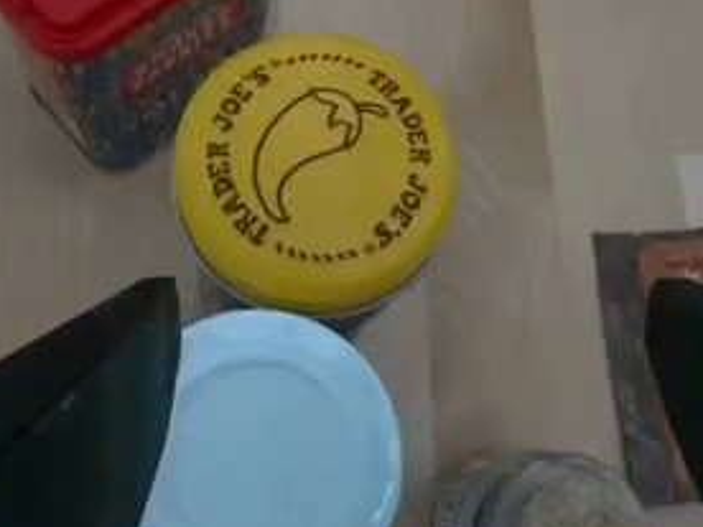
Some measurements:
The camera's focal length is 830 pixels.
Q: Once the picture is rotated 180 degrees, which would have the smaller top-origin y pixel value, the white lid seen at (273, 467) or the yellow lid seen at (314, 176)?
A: the white lid
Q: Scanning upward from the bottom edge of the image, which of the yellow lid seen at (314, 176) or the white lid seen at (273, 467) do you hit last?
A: the yellow lid
